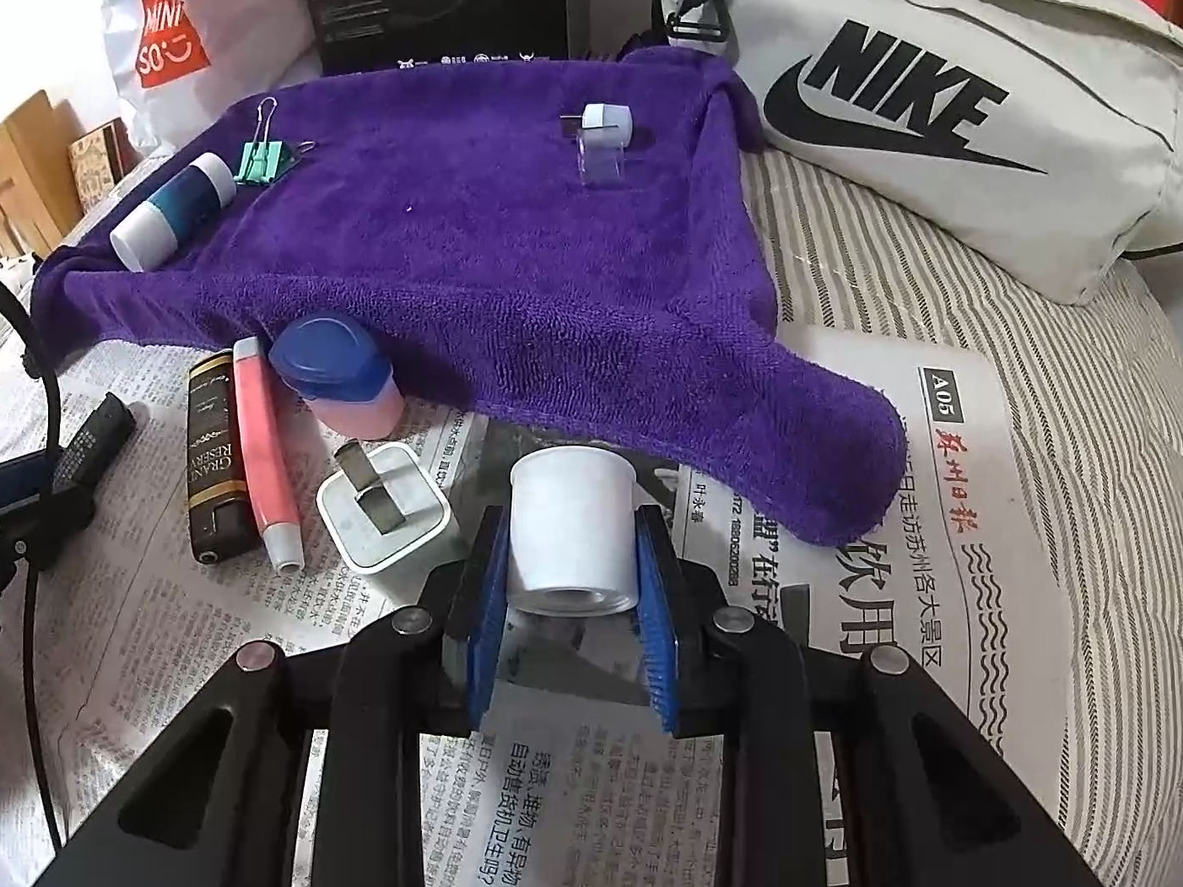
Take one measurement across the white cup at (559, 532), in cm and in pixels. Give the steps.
Real size ≈ 2.6 cm
Endpoints: (510, 532), (634, 532)
Size in the image = 634 - 510 = 124 px
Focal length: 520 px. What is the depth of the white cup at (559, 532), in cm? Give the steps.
Depth = focal length × real size / size in the image = 520 × 2.6 / 124 = 10.9 cm
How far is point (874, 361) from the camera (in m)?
0.151
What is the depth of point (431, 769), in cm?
9.0
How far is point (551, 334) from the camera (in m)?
0.122
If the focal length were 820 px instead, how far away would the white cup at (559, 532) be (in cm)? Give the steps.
Depth = focal length × real size / size in the image = 820 × 2.6 / 124 = 17.2 cm
